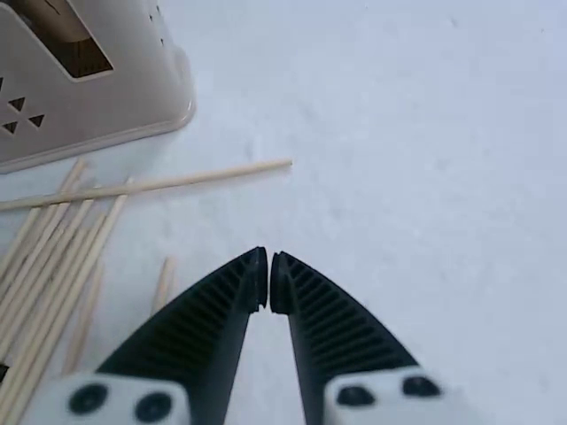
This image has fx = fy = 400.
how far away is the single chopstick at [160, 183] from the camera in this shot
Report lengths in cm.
24.6 cm

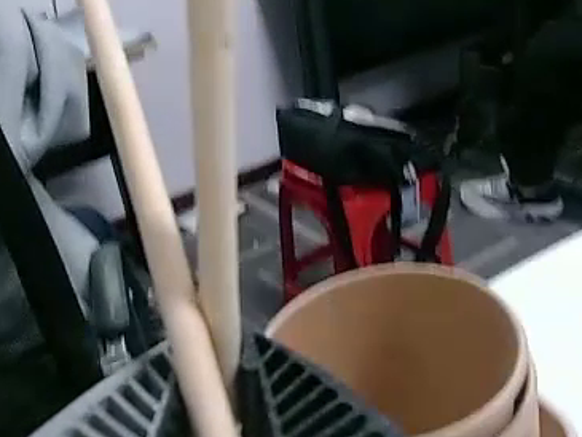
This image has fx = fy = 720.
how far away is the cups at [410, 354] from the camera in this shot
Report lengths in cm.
24.5 cm

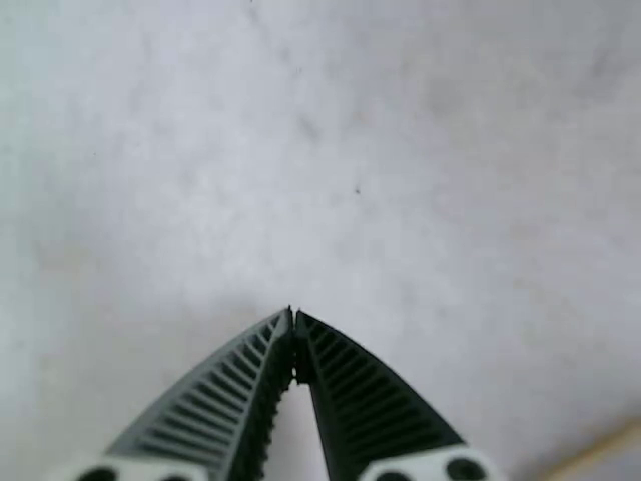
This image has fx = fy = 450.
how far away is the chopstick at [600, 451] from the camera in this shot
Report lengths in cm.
12.9 cm

